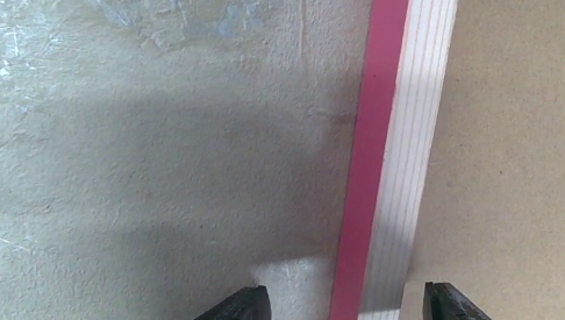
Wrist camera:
Q1. distance camera the point at [557, 289]
Roughly is fine.
A1. 188 mm

Q2. farther from camera: the point at [447, 221] than the point at [334, 0]? Write 1 for yes and 0 for no.
A2. 1

Q3. Give me the range from the camera to the point at [412, 235]. Roughly is fine.
A3. 149 mm

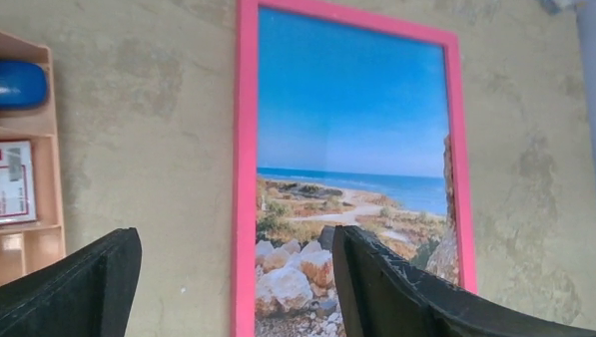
Q4. distance camera the point at [412, 249]
Roughly is fine.
A4. 567 mm

Q5. farther from camera: the point at [327, 288] than the point at [517, 295]? Write 1 for yes and 0 for no.
A5. 0

Q6. Give me the range from the camera to the point at [205, 117]. Roughly is fine.
A6. 469 mm

